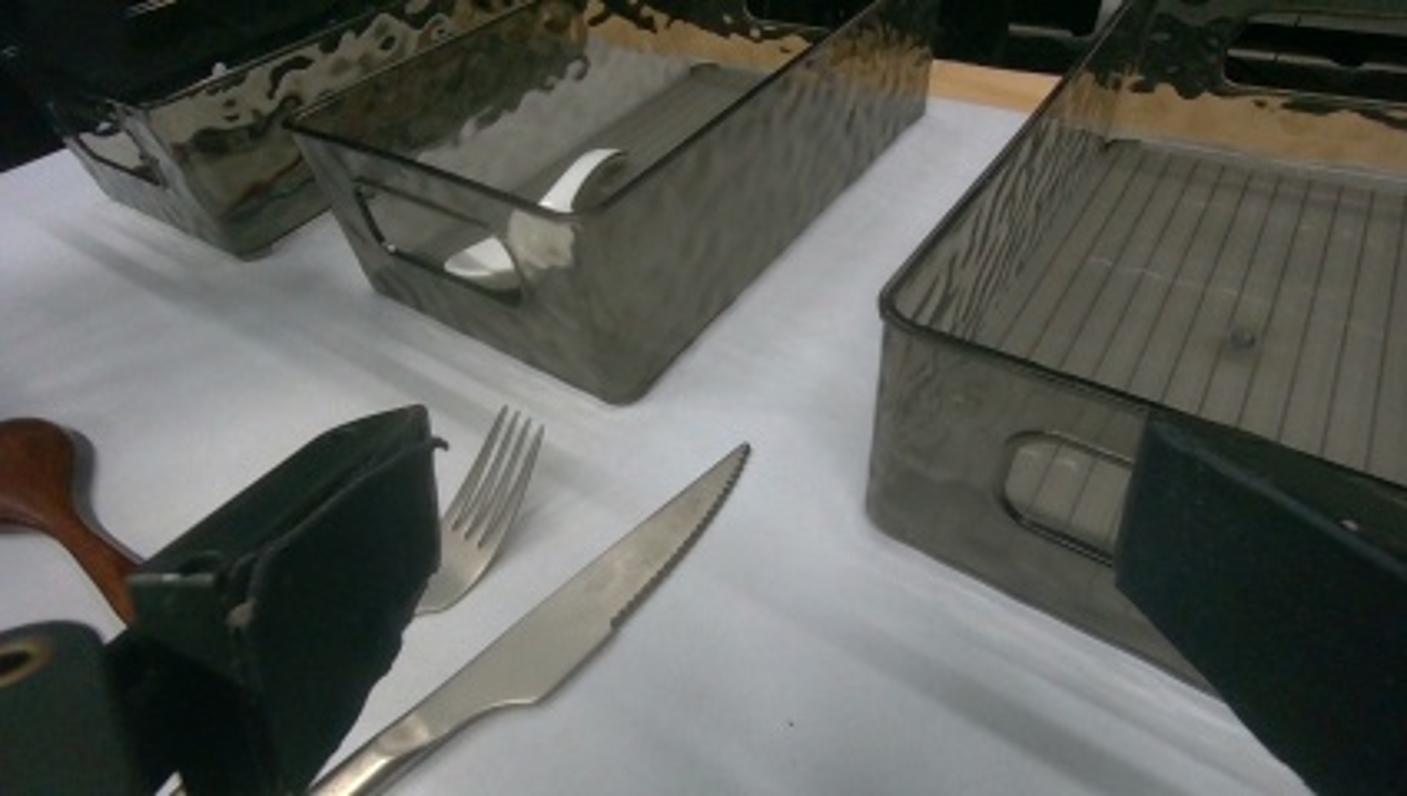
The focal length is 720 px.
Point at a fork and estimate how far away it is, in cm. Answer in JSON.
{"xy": [482, 512], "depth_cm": 21.4}
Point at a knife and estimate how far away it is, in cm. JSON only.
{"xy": [539, 651], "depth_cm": 18.7}
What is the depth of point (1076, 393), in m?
0.132
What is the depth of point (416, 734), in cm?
17.5
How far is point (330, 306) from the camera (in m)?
0.307
